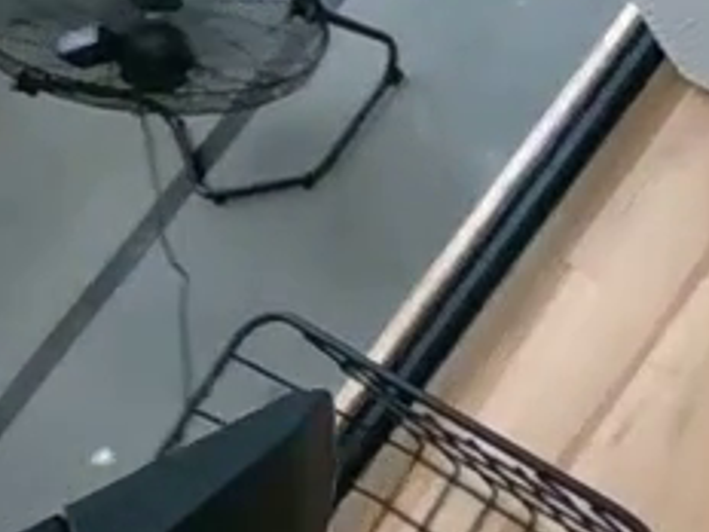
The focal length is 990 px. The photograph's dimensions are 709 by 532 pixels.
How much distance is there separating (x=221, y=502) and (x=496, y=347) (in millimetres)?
448

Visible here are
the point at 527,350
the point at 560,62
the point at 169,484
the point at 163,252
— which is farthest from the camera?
the point at 163,252

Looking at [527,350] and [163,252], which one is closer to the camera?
[527,350]

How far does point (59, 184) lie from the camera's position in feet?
7.545

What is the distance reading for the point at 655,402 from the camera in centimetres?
46.0

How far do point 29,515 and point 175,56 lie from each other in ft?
2.837

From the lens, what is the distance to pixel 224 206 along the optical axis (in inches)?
78.34

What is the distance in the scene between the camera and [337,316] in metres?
1.719

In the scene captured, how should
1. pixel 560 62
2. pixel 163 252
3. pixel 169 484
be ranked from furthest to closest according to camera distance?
pixel 163 252, pixel 560 62, pixel 169 484

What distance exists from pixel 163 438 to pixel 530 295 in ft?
4.557

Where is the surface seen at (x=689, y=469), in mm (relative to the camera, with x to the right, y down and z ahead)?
(154, 94, 437)

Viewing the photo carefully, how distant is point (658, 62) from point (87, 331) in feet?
5.459

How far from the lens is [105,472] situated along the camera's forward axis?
1856 millimetres

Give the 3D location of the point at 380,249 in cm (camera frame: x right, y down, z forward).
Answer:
(5.2, -2.9, 173.4)

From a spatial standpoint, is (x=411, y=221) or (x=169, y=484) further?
(x=411, y=221)

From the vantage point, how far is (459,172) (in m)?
1.715

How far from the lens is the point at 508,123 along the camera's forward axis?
1700 millimetres

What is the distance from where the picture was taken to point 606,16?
1.663m

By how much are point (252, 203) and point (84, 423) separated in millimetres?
504

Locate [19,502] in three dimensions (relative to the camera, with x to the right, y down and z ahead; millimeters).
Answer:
(-589, 430, 1940)

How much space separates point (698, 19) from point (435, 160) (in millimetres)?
1320

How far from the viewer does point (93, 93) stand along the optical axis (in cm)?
178.6

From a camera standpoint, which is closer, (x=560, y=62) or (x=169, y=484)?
(x=169, y=484)
